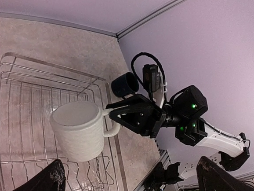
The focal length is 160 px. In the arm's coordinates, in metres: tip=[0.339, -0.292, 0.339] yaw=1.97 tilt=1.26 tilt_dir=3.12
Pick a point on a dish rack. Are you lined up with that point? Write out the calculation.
Dish rack: pixel (23, 118)
Where the gripper would land if lowered vertically: (17, 165)
Offset right in the picture ≈ -0.012 m (measured in the arm's xy plane; from this camera angle, the point appears right of the landing spot)
Offset up in the picture ≈ 0.118 m
Picture right, in the arm's axes = (cos(yaw), sin(yaw)) = (cos(1.97), sin(1.97)) = (-0.389, 0.921)
Picture up, in the arm's axes = (-sin(yaw), cos(yaw)) = (-0.921, -0.389)
Move = offset right × picture right + offset up × picture up = -0.012 × (-0.389, 0.921) + 0.118 × (-0.921, -0.389) = (-0.104, -0.057) m
Target = tip + move = (0.339, -0.292) + (-0.104, -0.057) = (0.235, -0.349) m
Distance to move = √((-0.104)² + (-0.057)²) = 0.119 m
Lined up (within 0.02 m)? 0.119 ≥ 0.02, so no
